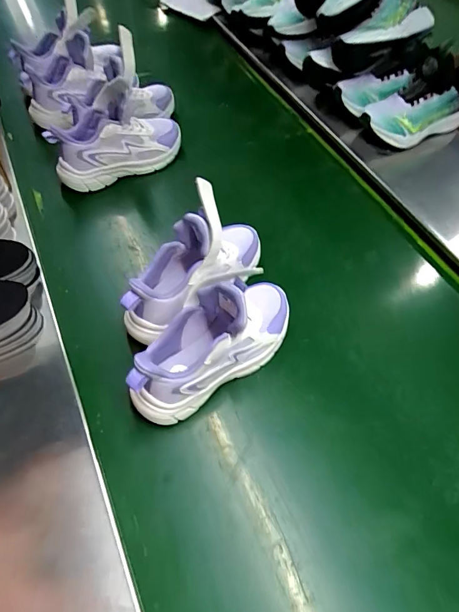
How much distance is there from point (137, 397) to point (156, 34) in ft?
4.563

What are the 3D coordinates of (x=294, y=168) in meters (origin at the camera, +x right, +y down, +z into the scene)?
(0.126, -0.265, 0.772)

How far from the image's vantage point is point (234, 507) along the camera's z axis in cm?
42.4

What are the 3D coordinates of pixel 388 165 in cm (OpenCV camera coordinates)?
(30.7, -27.1, 77.5)

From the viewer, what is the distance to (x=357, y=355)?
49.6 centimetres

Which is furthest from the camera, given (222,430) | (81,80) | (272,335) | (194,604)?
(81,80)

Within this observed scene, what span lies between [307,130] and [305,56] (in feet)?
0.461

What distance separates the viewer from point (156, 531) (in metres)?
0.416

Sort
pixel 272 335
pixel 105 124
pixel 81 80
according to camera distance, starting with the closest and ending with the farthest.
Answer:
pixel 272 335
pixel 105 124
pixel 81 80

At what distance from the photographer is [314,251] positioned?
62.6 cm

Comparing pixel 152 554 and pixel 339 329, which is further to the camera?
pixel 339 329

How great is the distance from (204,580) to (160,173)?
23.85 inches

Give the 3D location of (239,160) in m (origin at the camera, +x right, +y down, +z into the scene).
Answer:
(0.020, -0.288, 0.795)

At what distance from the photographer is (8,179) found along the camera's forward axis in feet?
2.041

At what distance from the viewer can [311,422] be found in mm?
465

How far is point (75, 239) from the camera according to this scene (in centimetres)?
63.4

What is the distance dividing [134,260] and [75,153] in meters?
0.195

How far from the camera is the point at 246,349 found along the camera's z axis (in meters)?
0.476

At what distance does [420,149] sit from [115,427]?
0.735 metres

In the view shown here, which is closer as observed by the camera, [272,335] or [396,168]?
[272,335]

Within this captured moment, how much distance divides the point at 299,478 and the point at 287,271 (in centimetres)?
29.7

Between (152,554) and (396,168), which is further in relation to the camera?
(396,168)

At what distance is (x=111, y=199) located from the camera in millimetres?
687
